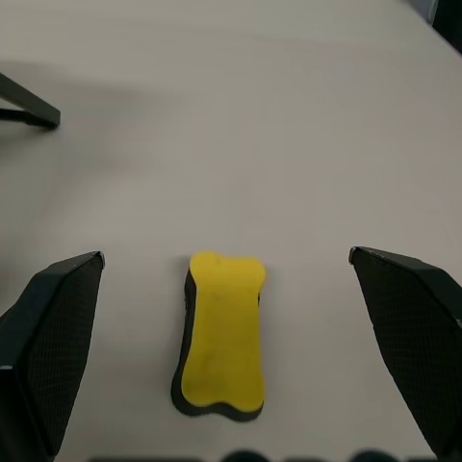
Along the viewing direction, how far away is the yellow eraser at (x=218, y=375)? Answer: 0.151 meters
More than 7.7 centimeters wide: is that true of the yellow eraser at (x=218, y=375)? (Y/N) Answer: N
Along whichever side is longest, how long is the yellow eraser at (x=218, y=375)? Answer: 0.068 meters
